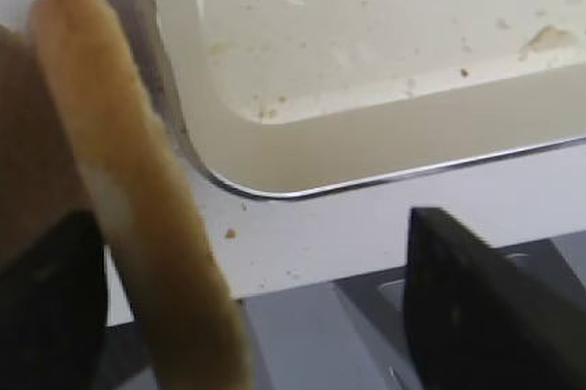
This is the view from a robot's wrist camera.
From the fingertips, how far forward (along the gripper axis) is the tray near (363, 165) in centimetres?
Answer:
6.6
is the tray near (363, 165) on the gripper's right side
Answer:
Yes.
